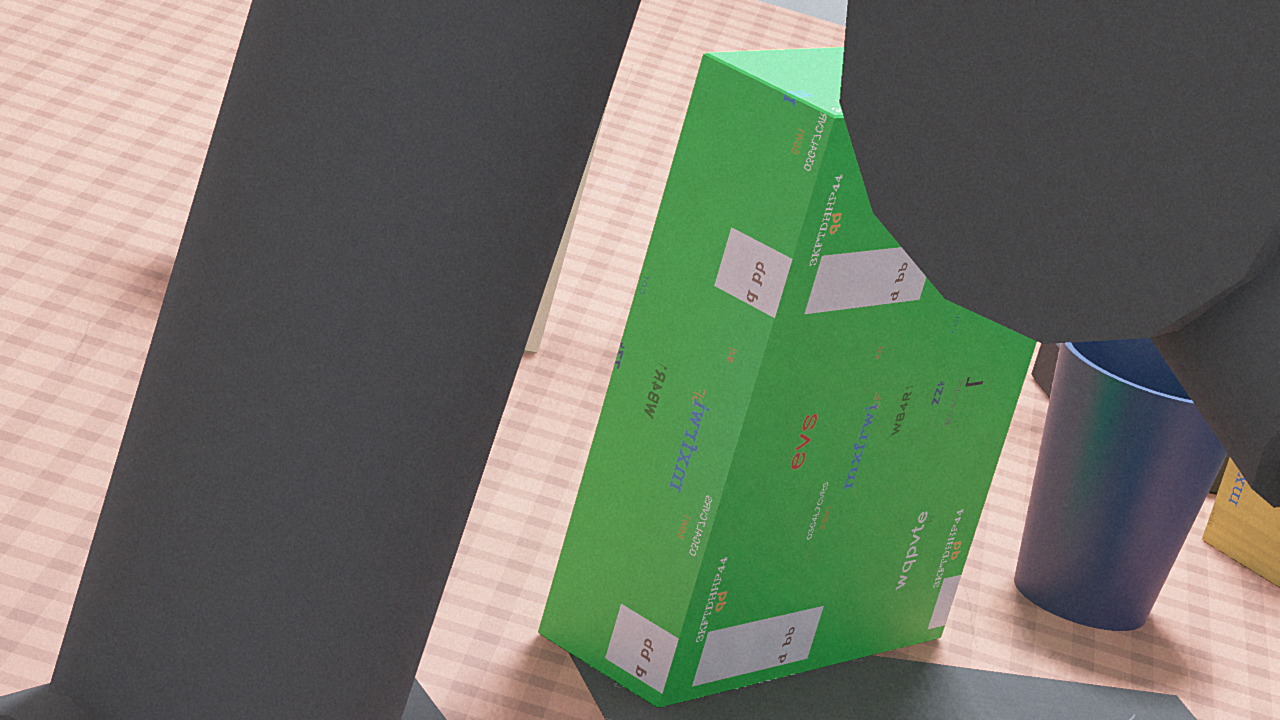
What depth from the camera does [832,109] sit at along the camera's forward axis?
1.220m

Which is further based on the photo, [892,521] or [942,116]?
[892,521]

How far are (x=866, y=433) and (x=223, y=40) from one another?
67.5 cm

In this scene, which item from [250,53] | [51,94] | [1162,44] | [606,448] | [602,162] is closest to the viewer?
[1162,44]

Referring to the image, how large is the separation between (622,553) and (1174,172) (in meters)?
0.697

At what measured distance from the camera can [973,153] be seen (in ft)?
2.040

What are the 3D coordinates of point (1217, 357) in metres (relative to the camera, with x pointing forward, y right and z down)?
(0.610, 0.092, 0.000)

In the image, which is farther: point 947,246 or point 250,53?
point 250,53

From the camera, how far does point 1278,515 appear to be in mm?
1559

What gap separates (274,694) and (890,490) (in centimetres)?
66.2

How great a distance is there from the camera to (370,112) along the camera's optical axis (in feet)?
2.141

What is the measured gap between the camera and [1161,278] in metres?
0.605

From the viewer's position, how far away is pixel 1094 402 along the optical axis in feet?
4.696

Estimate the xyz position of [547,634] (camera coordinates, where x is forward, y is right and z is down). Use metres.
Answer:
(1.311, -0.032, 0.094)

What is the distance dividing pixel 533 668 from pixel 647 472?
0.077 metres

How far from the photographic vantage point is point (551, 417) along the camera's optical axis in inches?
59.76

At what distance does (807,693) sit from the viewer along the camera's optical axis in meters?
1.329

